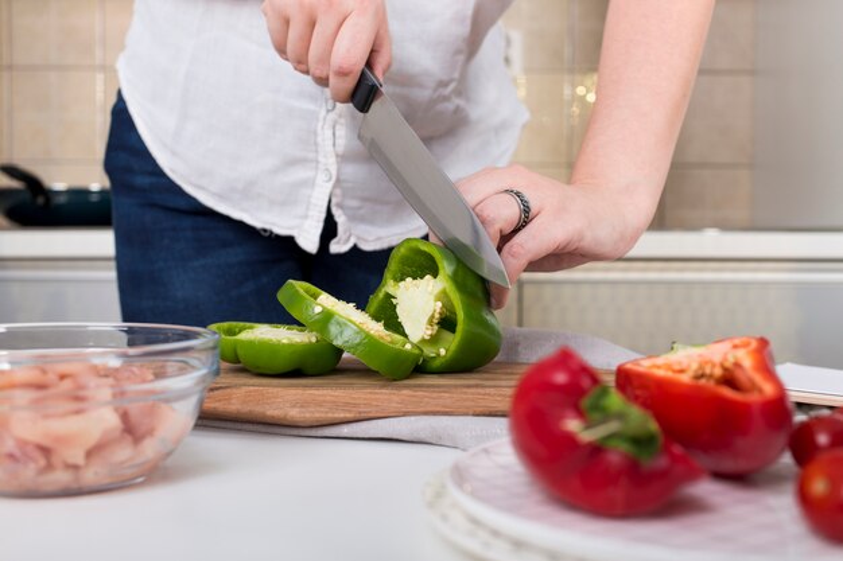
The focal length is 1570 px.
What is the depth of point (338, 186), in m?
1.233
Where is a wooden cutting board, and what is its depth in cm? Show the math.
Pixel: (357, 394)
Endpoints: (206, 400), (513, 386)
Apparent size = sqrt((513 - 206)^2 + (400 - 386)^2) = 307 px
True size: about 17.0 cm
Distance from the camera = focal length * true size / apparent size = 1570 * 17.0 / 307 = 86.9 cm
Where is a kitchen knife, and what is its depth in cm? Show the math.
Pixel: (422, 180)
Endpoints: (354, 86), (502, 285)
Apparent size = sqrt((502 - 354)^2 + (285 - 86)^2) = 248 px
True size: about 15.5 cm
Distance from the camera = focal length * true size / apparent size = 1570 * 15.5 / 248 = 98.1 cm
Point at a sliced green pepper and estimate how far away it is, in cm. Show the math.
Pixel: (350, 330)
Endpoints: (280, 288), (414, 367)
Apparent size = sqrt((414 - 280)^2 + (367 - 288)^2) = 156 px
True size: about 9.4 cm
Distance from the camera = focal length * true size / apparent size = 1570 * 9.4 / 156 = 94.6 cm
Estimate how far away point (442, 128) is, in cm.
128.0
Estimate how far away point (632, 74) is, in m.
1.093
